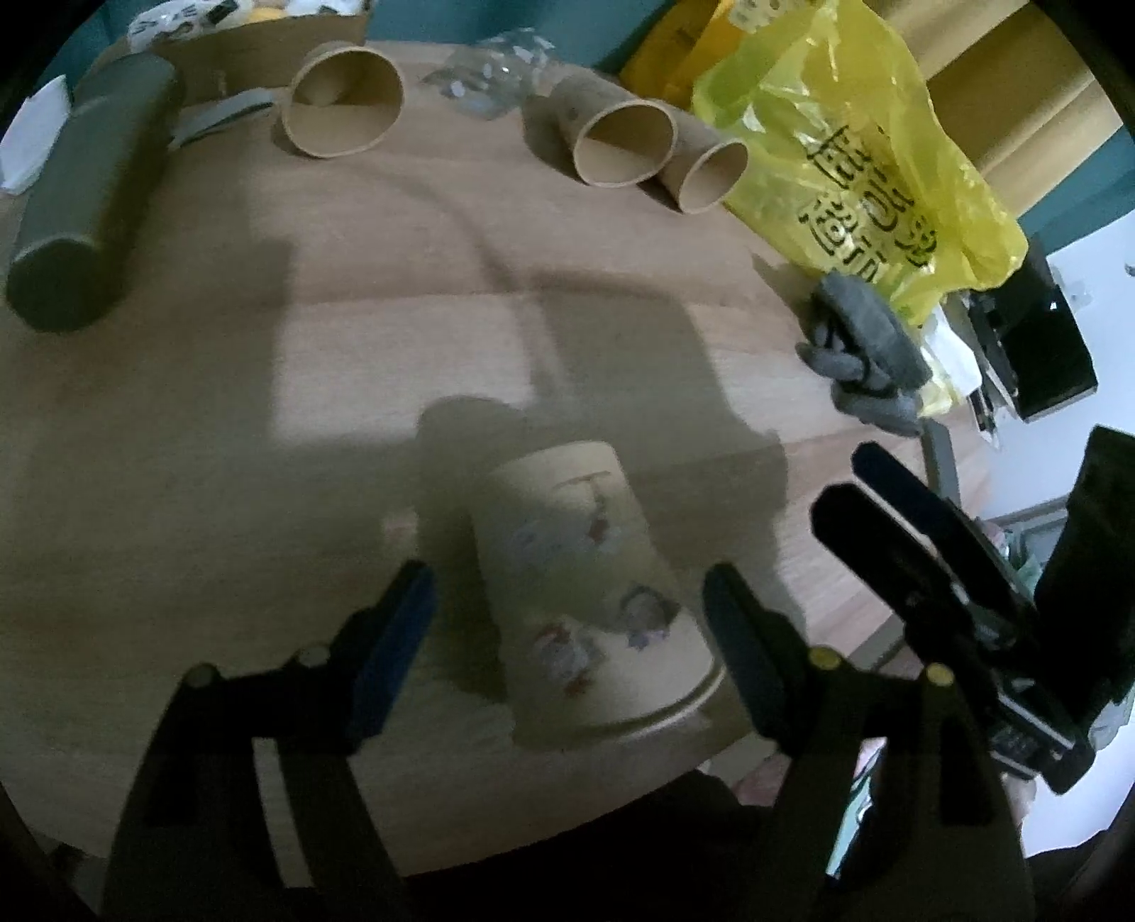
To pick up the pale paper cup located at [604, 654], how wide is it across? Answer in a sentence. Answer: It measures about 5.6 cm.
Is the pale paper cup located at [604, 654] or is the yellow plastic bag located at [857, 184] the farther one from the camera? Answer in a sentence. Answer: I think the yellow plastic bag.
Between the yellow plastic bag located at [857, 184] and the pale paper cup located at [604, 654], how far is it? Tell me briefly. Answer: Somewhere around 41.0 cm.
